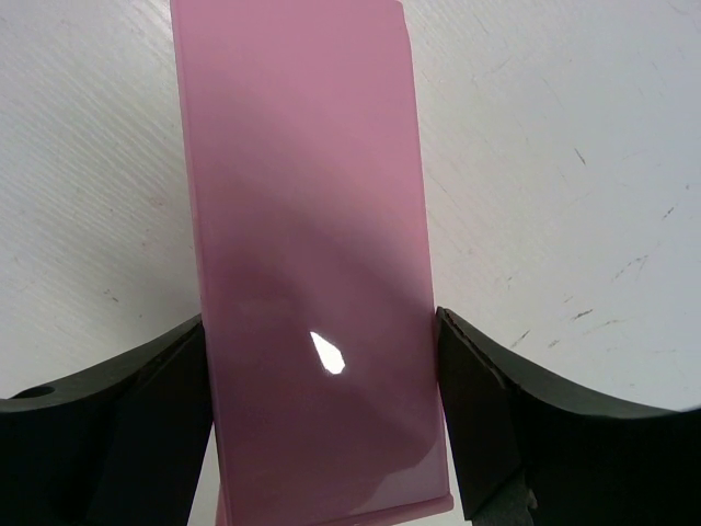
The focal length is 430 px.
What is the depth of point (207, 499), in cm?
25.0
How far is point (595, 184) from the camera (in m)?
0.24
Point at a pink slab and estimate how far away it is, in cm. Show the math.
Location: (298, 87)
Endpoints: (200, 269), (428, 248)
Apparent size = sqrt((428 - 200)^2 + (269 - 248)^2) = 229 px
Real size ≈ 6.4 cm
Depth = focal length * real size / apparent size = 430 * 6.4 / 229 = 12.0 cm
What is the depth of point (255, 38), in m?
0.11
